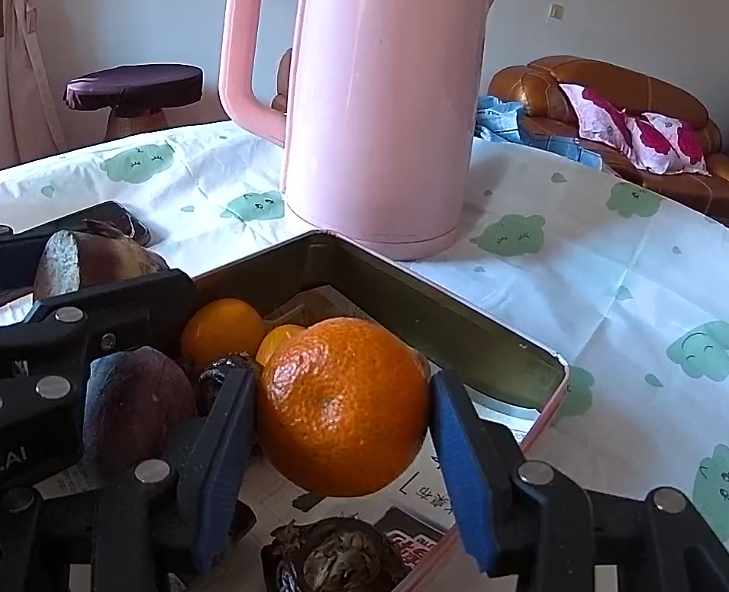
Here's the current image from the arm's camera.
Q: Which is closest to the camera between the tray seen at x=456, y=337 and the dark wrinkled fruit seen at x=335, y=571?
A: dark wrinkled fruit
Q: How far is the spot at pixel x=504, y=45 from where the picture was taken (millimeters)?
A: 2341
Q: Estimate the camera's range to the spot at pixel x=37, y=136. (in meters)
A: 1.690
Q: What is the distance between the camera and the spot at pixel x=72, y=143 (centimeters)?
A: 192.7
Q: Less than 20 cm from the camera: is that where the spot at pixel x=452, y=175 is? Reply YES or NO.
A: NO
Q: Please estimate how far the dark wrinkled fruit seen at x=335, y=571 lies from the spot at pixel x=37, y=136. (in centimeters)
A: 232.1
